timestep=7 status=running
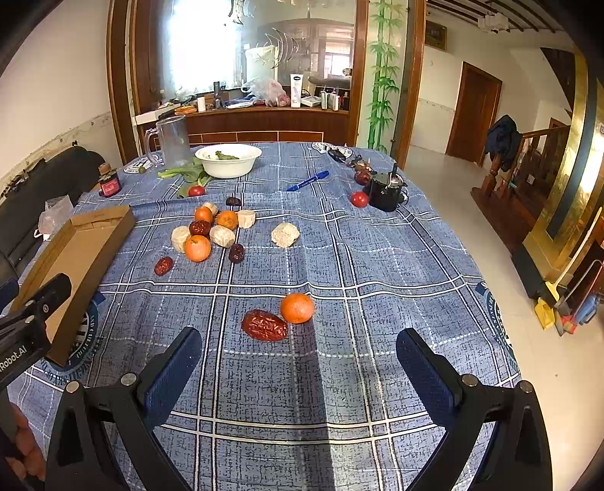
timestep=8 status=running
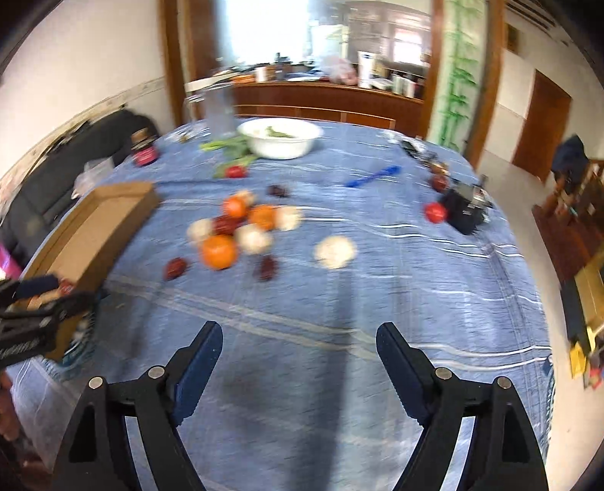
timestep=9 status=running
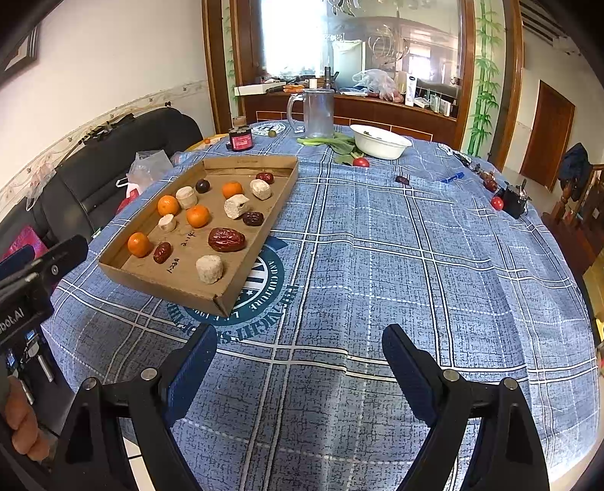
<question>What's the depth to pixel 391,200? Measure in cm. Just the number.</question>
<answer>36</answer>
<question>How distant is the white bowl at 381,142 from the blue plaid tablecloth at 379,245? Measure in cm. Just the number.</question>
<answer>29</answer>
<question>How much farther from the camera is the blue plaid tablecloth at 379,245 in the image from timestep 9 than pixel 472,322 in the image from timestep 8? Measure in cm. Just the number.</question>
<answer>10</answer>
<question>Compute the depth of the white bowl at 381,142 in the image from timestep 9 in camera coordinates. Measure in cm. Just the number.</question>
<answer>45</answer>
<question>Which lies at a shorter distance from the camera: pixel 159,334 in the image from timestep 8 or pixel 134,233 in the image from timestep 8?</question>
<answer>pixel 159,334 in the image from timestep 8</answer>
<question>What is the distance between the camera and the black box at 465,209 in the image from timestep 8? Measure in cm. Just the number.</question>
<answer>26</answer>
